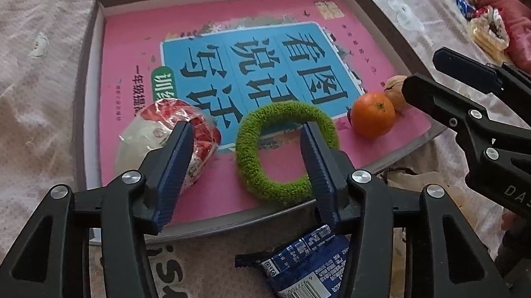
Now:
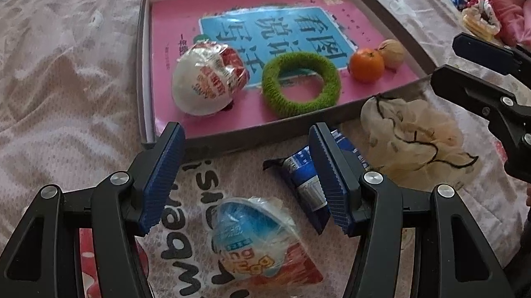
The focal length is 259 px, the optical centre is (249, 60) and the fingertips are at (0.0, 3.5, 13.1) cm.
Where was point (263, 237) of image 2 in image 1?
out of view
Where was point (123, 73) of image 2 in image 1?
[66, 123]
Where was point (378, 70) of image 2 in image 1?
[387, 124]
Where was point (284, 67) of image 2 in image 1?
[266, 122]
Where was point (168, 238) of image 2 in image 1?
out of view
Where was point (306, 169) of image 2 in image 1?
[287, 274]
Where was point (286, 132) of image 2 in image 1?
[264, 224]
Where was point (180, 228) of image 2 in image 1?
out of view
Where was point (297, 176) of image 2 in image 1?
[276, 282]
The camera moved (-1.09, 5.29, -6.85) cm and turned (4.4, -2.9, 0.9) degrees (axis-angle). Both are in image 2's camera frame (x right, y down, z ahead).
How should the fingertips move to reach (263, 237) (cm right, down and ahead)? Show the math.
In image 1: out of view, so can't triangulate
Depth by eye ≈ 11.1 cm
Right of the camera ≈ 0.7 cm
Down from the camera ≈ 9.2 cm
From the fingertips = (right, down, depth) − fingertips = (0.7, 9.2, 11.1) − (0.0, 3.5, 13.1) = (0.7, 5.7, -2.0) cm
Between the fingers? no
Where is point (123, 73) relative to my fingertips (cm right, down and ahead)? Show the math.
In image 1: (66, 123)
Lens distortion: too large to triangulate
Depth by eye ≈ 23.8 cm
Right of the camera ≈ -12.7 cm
Down from the camera ≈ 1.3 cm
From the fingertips = (right, down, depth) − fingertips = (-12.7, 1.3, 23.8) − (0.0, 3.5, 13.1) = (-12.7, -2.2, 10.7) cm
Between the fingers? no
